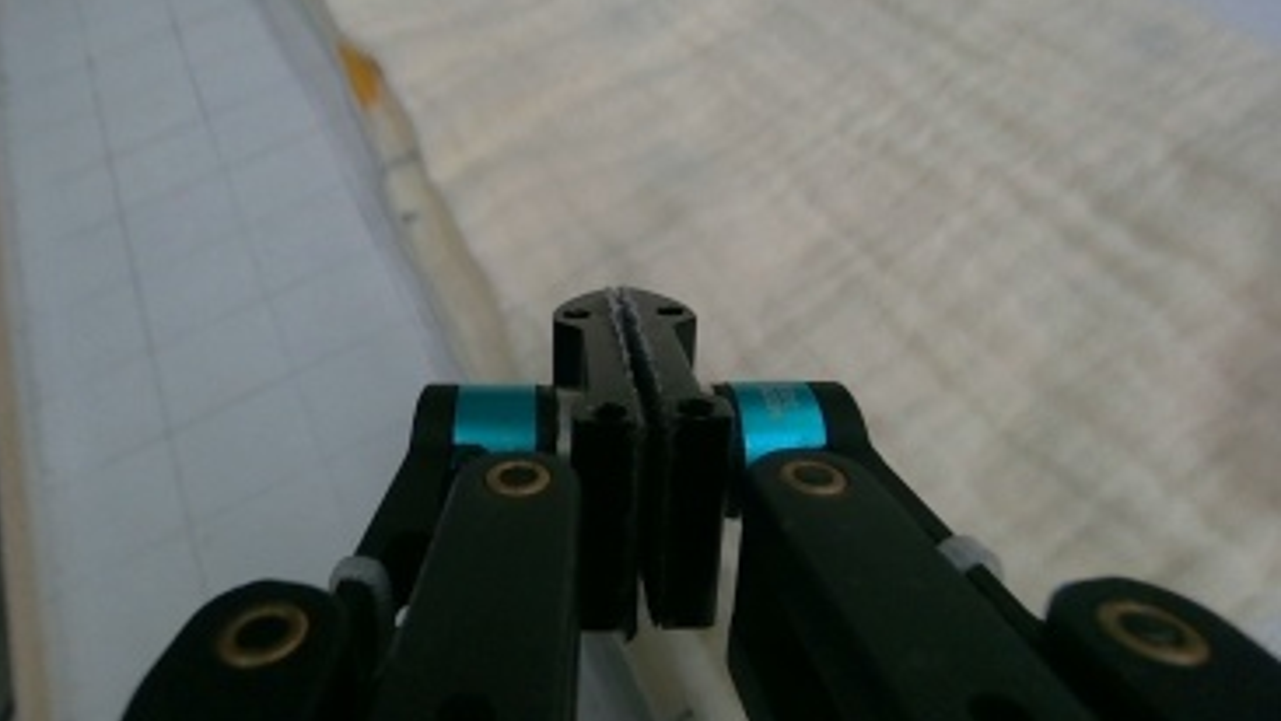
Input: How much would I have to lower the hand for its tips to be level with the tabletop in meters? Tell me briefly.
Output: The tool tip's height over the tabletop is 0.018 m.
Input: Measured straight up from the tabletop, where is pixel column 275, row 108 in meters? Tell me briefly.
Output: Pixel column 275, row 108 is 0.000 m above the tabletop.
